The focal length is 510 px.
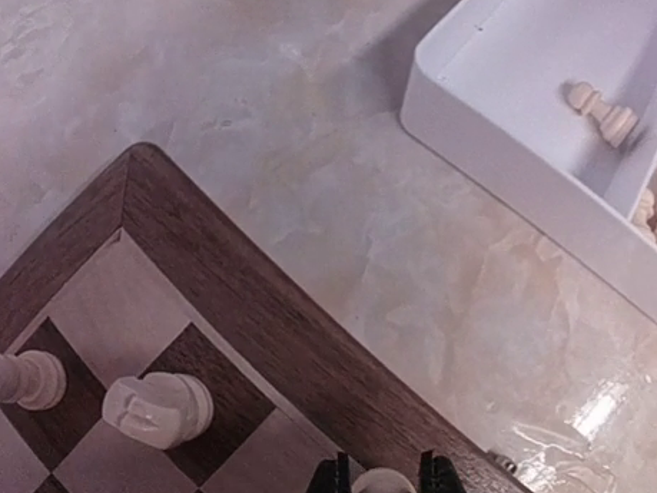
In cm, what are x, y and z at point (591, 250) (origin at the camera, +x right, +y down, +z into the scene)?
(8.5, 0.2, 14.8)

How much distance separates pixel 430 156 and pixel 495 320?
59 mm

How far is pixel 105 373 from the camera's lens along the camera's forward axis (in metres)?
0.12

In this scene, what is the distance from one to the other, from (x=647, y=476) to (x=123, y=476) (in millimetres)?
167

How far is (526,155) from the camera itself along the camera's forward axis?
0.13 metres

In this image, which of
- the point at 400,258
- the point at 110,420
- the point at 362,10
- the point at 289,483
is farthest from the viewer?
the point at 362,10

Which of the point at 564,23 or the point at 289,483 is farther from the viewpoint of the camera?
the point at 564,23

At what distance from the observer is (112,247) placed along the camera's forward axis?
13.1 cm

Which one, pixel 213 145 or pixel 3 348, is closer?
pixel 3 348

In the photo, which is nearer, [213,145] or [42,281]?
[42,281]

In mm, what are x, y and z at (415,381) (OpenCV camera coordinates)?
(26, 41, 149)

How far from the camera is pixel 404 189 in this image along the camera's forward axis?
0.17m

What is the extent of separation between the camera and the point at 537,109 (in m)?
0.17

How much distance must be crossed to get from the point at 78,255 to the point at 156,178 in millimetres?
31

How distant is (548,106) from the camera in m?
0.17

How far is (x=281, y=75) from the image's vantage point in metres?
0.18

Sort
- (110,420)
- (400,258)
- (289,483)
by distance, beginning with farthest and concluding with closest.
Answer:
(400,258) → (289,483) → (110,420)

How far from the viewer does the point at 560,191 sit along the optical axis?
0.14 meters

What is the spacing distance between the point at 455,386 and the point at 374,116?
3.72 inches

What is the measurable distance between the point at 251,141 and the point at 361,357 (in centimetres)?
8.4

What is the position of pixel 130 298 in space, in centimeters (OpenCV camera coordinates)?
(-5.3, 1.4, 12.8)

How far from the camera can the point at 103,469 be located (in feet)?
0.38

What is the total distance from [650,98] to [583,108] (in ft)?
0.14
